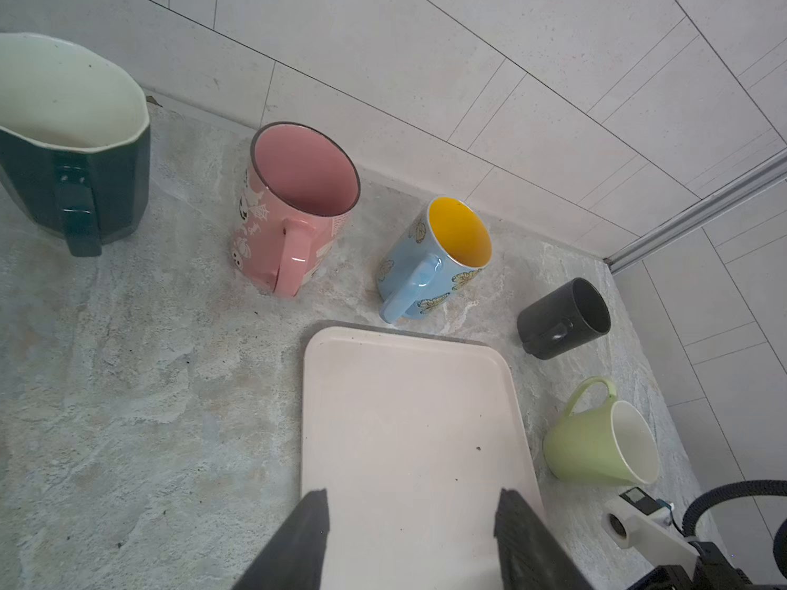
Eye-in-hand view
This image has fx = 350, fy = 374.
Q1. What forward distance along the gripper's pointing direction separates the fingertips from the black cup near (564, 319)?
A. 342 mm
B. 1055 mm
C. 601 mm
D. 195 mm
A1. A. 342 mm

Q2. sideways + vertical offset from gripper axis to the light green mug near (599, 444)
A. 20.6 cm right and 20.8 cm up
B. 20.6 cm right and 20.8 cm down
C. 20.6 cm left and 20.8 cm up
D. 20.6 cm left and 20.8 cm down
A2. B. 20.6 cm right and 20.8 cm down

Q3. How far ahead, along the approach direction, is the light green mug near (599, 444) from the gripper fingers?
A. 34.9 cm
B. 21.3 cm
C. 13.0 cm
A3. B. 21.3 cm

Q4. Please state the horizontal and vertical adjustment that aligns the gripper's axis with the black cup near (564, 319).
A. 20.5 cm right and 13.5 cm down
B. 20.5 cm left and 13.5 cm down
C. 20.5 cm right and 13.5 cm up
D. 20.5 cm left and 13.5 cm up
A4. A. 20.5 cm right and 13.5 cm down

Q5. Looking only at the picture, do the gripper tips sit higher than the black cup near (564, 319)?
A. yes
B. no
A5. B. no

